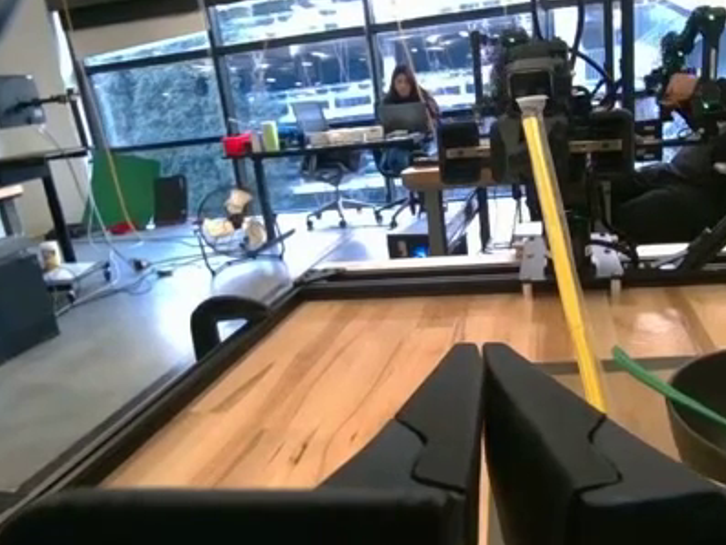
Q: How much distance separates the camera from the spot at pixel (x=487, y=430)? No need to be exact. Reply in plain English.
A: 9 cm from the camera.
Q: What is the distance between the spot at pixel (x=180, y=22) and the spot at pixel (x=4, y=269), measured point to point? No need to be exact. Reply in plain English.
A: It comes to 260 cm.
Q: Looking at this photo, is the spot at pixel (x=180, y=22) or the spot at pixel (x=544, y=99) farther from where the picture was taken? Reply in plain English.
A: The spot at pixel (x=180, y=22), it's more distant.
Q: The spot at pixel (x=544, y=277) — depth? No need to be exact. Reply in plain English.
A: Its depth is about 74 cm.
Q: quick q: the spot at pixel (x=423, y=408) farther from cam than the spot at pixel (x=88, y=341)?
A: no
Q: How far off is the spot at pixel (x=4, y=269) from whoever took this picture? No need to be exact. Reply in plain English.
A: It's 344 cm away.
